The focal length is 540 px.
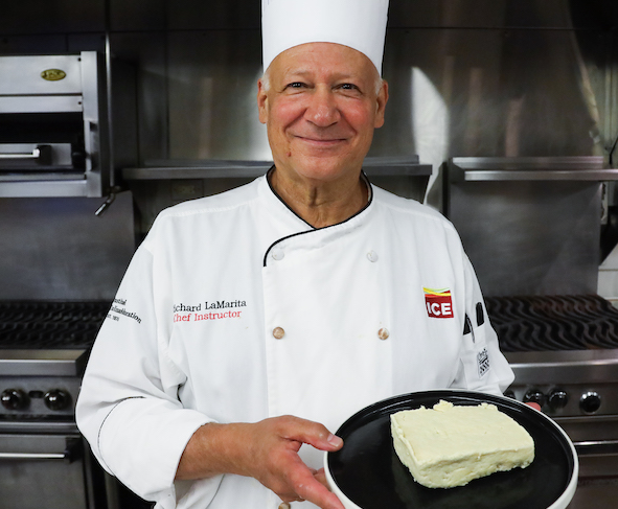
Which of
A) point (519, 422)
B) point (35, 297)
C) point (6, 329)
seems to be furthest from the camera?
point (35, 297)

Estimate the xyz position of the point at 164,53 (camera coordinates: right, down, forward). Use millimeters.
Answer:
(-626, -871, 2332)

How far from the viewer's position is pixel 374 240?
1.20m

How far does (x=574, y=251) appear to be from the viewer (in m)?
2.43

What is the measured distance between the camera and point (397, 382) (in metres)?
1.11

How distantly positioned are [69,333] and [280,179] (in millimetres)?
1217

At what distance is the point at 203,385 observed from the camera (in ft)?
3.57

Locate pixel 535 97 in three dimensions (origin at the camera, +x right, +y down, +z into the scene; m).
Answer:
(1.00, -0.69, 2.36)

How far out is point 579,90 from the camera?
2.36 meters

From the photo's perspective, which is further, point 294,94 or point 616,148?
point 616,148

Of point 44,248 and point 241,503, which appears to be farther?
point 44,248

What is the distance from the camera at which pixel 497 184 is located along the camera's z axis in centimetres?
241

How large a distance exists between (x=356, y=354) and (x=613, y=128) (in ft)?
6.32

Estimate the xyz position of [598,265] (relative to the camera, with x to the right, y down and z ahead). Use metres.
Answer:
(1.32, 0.05, 2.46)

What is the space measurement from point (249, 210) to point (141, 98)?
55.4 inches

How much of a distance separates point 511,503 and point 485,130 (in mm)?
1874

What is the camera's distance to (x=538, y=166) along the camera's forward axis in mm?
2326

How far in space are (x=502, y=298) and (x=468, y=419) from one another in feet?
5.18

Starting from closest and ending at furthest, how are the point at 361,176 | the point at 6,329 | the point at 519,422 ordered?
1. the point at 519,422
2. the point at 361,176
3. the point at 6,329

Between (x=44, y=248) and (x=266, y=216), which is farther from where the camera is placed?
(x=44, y=248)

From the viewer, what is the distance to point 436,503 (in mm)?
839

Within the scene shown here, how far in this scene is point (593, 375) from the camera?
5.79ft

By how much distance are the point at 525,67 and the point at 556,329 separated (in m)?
1.15
